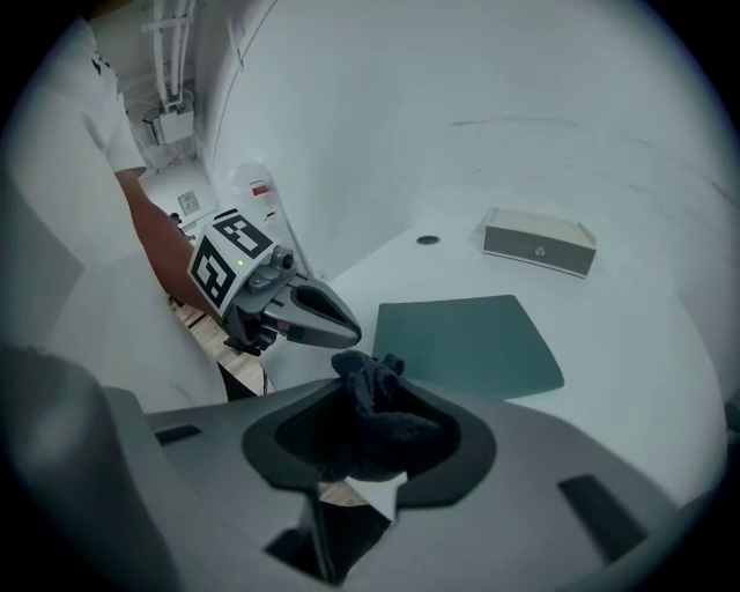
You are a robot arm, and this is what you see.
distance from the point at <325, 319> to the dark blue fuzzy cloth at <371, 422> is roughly 0.122 m
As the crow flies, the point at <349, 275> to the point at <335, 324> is 0.227 m.
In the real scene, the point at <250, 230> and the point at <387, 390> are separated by 0.202 m, point to point.
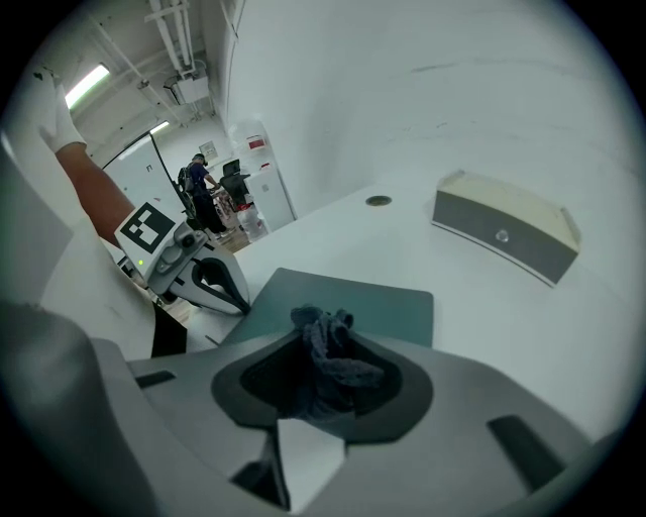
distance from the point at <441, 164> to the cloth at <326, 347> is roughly 0.407 m
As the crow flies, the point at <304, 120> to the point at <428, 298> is 0.816 m.
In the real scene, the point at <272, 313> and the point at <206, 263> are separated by 0.114 m, point to point.
